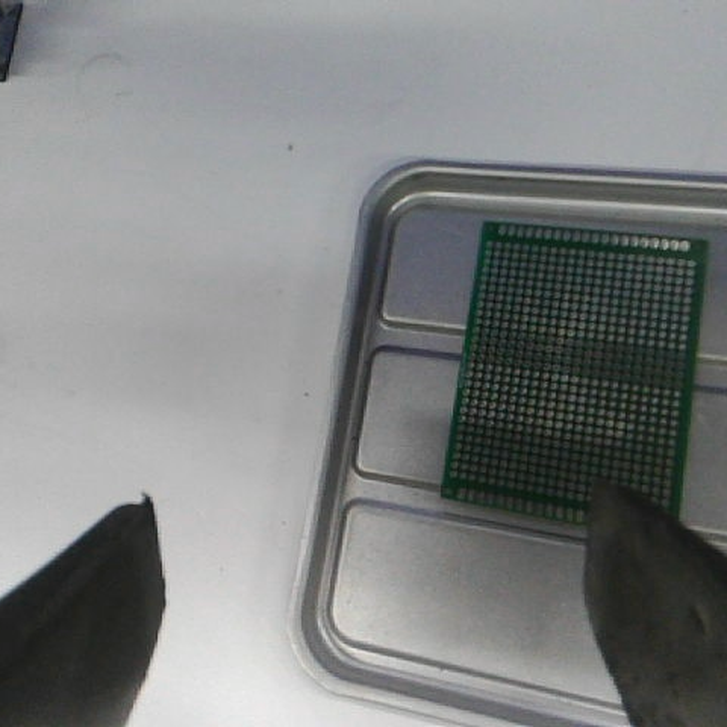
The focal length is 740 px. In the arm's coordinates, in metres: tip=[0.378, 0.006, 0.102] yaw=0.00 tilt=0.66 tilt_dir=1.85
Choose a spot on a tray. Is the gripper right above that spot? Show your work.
Tray: pixel (439, 606)
Spot straight below the gripper: (447, 550)
Offset right in the picture: about -0.003 m
Offset up in the picture: about -0.015 m
Picture right, in the arm's axes = (cos(yaw), sin(yaw)) = (cos(0.00), sin(0.00)) = (1.000, 0.000)
Picture up, in the arm's axes = (-sin(yaw), cos(yaw)) = (0.000, 1.000)
Move = offset right * picture right + offset up * picture up = -0.003 * (1.000, 0.000) + (-0.015) * (0.000, 1.000) = (-0.003, -0.015) m
Target = tip + move = (0.378, 0.006) + (-0.003, -0.015) = (0.375, -0.009) m
Distance to move = sqrt((-0.003)^2 + (-0.015)^2) = 0.015 m
Lined up (within 0.02 m)? 0.015 < 0.02, so yes
